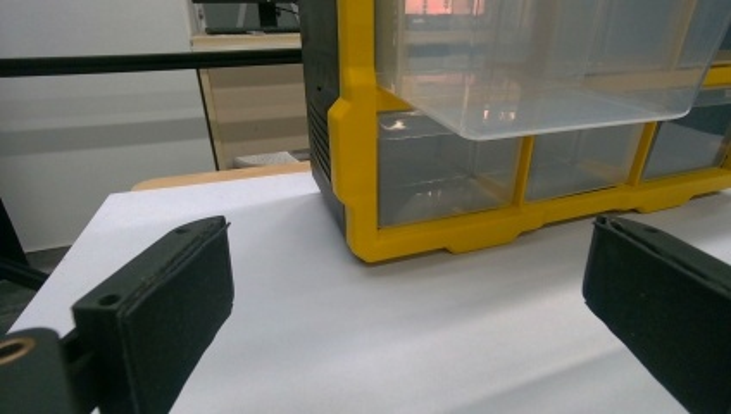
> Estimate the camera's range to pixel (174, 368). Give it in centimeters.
7 cm
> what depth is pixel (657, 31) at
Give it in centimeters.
15 cm
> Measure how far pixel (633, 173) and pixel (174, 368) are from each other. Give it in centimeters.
37 cm
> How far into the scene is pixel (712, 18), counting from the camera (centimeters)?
16 cm
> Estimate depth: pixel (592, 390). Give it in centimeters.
17 cm
